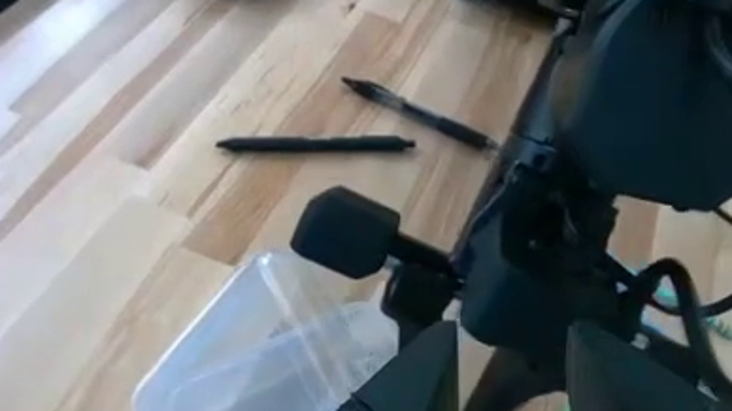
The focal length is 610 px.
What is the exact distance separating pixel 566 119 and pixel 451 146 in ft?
1.010

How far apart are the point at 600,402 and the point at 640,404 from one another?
0.46 inches

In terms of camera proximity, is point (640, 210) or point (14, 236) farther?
point (640, 210)

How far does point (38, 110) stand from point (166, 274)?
0.170 m

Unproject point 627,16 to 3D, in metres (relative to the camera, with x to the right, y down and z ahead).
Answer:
(0.075, -0.055, 0.169)

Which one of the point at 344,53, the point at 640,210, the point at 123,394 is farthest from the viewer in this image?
the point at 344,53

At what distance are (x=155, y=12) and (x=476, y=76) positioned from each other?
0.897 feet

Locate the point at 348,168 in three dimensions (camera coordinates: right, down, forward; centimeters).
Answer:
(-1.1, -2.7, 46.5)

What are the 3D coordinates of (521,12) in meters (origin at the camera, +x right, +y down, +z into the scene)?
(0.154, -0.191, 0.598)

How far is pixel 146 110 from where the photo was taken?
0.486m

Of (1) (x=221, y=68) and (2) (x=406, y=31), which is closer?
(1) (x=221, y=68)

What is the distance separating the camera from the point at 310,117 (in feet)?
1.620

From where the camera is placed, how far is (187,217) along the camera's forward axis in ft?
1.412

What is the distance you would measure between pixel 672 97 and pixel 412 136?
32.4 cm

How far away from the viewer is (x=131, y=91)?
497mm

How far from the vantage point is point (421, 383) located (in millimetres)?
78

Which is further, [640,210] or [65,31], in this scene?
[65,31]

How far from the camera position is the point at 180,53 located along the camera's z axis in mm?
526

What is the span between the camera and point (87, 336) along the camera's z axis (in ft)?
1.236

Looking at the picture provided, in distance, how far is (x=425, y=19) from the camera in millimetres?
580

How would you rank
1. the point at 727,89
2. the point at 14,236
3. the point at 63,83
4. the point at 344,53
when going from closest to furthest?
the point at 727,89
the point at 14,236
the point at 63,83
the point at 344,53

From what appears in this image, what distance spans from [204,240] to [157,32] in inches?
8.23

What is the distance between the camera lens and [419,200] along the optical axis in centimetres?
45.1
